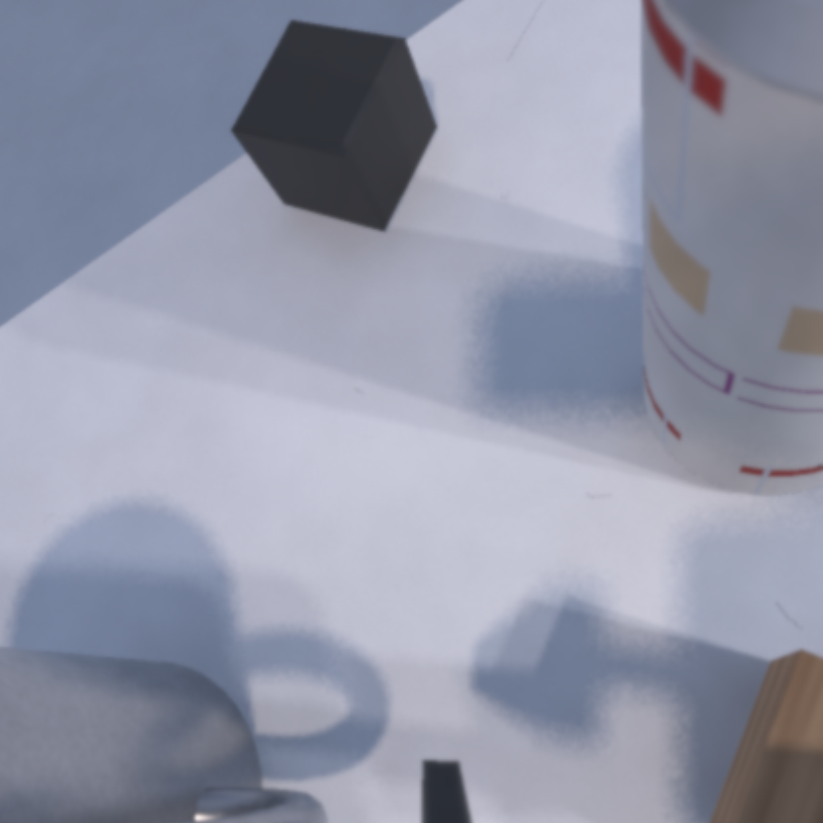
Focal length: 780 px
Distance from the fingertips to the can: 9.6 cm.
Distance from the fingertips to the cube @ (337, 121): 17.8 cm.
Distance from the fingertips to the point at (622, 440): 8.9 cm.
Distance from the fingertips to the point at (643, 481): 7.8 cm.
